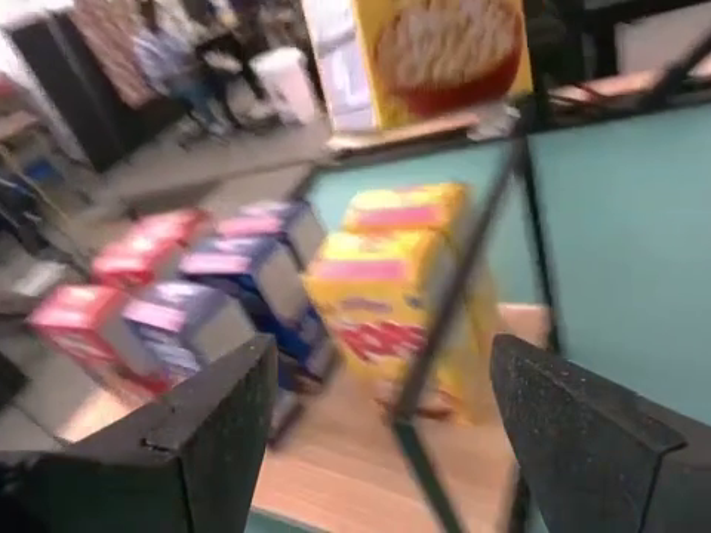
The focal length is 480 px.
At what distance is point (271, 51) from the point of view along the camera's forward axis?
445.6cm

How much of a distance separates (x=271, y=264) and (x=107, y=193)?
15.888 feet

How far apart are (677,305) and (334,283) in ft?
0.93

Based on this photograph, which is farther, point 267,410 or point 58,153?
point 58,153

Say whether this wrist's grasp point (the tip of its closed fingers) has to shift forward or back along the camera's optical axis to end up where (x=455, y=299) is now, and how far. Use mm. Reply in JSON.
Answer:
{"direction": "forward", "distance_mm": 82}

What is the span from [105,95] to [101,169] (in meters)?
0.74

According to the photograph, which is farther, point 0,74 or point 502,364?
point 0,74

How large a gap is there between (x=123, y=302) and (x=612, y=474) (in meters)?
0.35

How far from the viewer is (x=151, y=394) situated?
0.37 metres

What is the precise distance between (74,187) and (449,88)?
17.435ft

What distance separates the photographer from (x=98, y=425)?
1.385ft

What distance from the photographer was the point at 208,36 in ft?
13.34

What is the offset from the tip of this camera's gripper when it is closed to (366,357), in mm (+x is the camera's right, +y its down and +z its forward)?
(0, 36, 185)

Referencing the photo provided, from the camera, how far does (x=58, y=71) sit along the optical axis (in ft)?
14.46

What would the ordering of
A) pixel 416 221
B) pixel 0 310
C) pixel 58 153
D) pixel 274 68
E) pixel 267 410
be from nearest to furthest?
pixel 267 410 → pixel 416 221 → pixel 0 310 → pixel 274 68 → pixel 58 153

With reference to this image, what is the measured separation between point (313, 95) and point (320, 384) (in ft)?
13.47

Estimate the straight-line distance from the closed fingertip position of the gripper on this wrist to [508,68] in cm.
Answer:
12.8

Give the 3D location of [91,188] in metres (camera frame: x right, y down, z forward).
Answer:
(-2.657, -0.781, 4.729)

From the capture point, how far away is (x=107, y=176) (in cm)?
494.0

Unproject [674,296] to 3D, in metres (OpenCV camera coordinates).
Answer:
(0.251, 0.024, 0.381)

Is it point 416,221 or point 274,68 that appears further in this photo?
point 274,68

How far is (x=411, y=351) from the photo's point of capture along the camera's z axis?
274 mm

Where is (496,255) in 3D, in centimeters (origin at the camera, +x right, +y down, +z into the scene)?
(14.6, -1.1, 50.0)

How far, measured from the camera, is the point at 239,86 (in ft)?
14.73

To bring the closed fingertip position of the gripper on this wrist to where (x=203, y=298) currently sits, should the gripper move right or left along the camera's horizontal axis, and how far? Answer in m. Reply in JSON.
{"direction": "left", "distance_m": 0.099}

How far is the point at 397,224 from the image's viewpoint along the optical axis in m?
0.28

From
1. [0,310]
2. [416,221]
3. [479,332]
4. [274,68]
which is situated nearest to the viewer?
[416,221]
